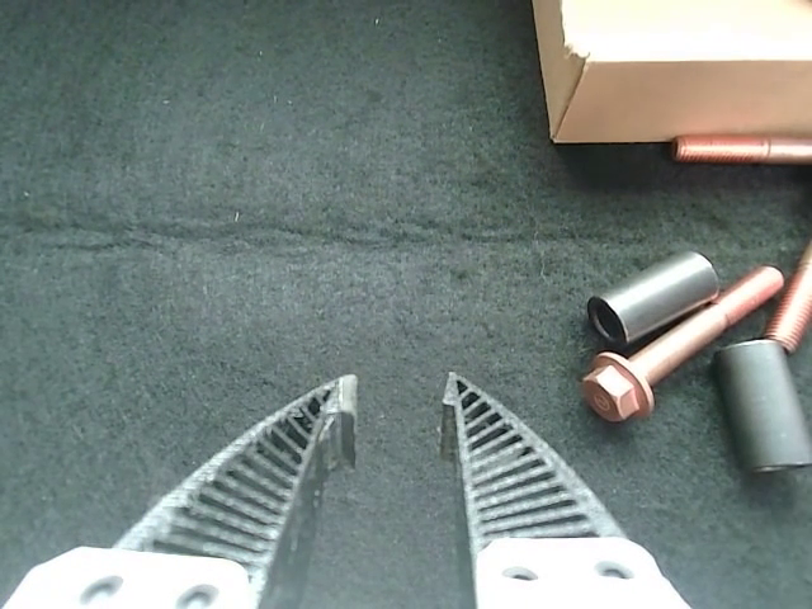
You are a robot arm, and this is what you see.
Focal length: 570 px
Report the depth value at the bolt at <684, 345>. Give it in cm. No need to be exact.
The distance from the camera to the bolt at <684, 345> is 16 centimeters.
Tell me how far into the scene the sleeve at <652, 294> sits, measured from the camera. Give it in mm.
From the viewpoint of this photo, the sleeve at <652, 294> is 156 millimeters away.
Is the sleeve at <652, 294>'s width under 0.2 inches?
No
